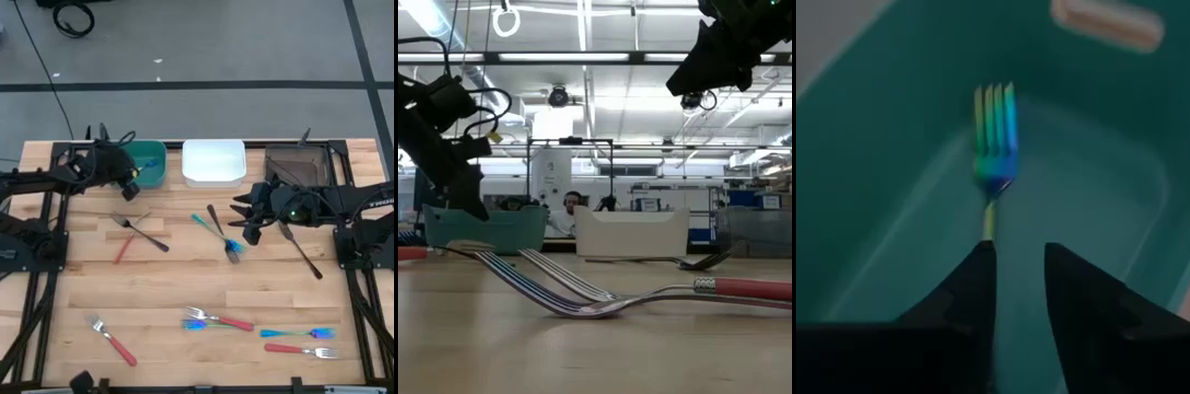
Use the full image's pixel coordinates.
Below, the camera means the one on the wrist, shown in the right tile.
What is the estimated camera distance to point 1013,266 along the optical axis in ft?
0.535

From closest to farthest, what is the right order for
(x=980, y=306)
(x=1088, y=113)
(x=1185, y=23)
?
(x=980, y=306)
(x=1185, y=23)
(x=1088, y=113)

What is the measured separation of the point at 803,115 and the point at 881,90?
0.114 feet

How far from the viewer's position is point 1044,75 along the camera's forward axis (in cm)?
17.7

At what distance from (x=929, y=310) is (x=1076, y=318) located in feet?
0.111

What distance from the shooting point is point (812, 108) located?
13.3 centimetres

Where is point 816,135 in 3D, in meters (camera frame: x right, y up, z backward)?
(-0.069, 0.024, -0.138)

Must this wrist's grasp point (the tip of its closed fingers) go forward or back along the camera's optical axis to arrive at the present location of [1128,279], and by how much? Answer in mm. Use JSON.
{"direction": "forward", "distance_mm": 41}

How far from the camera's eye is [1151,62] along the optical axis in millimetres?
138

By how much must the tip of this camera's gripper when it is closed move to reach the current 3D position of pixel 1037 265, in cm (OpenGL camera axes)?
(0.9, -1.1, -5.1)

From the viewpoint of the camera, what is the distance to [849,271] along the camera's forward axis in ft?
0.558

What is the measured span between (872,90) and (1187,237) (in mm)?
135

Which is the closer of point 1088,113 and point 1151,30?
point 1151,30

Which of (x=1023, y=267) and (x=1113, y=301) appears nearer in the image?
(x=1113, y=301)

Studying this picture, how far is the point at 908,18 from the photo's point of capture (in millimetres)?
147

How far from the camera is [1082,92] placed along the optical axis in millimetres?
172

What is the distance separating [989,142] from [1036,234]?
51mm

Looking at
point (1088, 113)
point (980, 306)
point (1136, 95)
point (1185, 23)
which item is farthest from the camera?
point (1088, 113)

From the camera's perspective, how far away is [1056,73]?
17.3 cm

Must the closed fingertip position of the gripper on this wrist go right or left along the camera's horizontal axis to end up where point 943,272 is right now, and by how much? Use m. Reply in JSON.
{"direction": "left", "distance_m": 0.035}

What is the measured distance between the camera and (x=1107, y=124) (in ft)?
0.578

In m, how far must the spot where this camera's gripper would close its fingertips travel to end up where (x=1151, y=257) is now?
0.069

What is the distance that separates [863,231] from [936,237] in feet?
0.118

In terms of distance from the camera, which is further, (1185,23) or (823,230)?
(823,230)

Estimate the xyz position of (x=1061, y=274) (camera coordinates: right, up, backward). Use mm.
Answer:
(17, -19, -87)

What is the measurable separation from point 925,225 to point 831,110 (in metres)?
0.068

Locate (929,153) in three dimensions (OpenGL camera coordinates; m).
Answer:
(-0.033, 0.023, -0.186)
